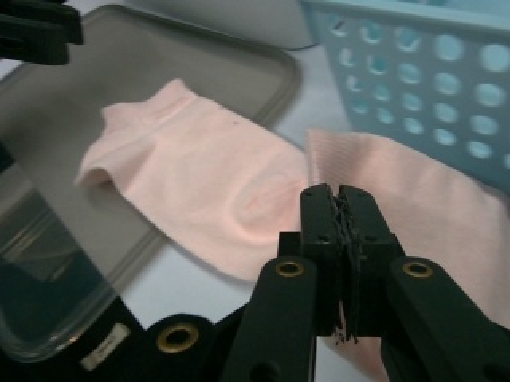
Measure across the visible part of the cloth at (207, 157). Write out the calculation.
Physical size ≈ 8.0 cm
Opposite edges: (164, 231), (234, 113)
Size in the image = √((234 - 164)² + (231 - 113)²) = 137 px
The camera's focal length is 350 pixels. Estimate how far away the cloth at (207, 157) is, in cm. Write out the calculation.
Distance from the camera = focal length · physical size / size in the image = 350 · 8.0 / 137 = 20.4 cm
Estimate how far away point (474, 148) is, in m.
0.14
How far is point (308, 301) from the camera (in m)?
0.06
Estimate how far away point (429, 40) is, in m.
0.11
